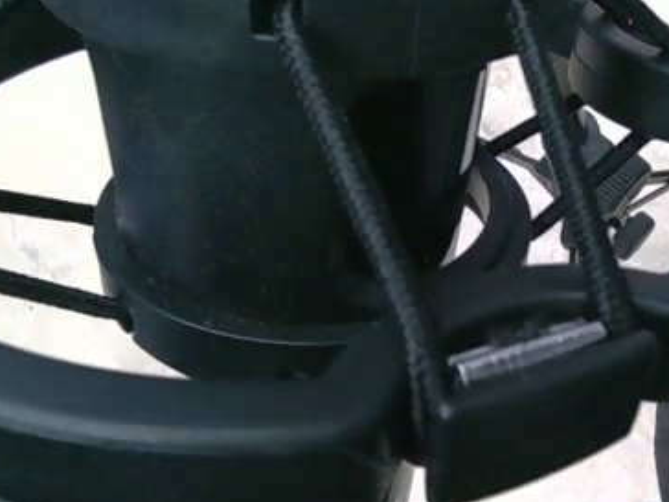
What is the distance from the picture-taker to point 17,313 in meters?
0.522

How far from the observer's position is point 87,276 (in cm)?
51.0

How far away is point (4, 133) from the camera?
1.815 feet

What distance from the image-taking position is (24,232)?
0.532 metres

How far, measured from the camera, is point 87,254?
0.513 metres

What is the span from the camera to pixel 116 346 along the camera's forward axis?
1.623 feet

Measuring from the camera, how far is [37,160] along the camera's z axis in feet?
1.771

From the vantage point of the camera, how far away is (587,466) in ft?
1.255

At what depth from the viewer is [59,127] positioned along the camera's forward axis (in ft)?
1.770
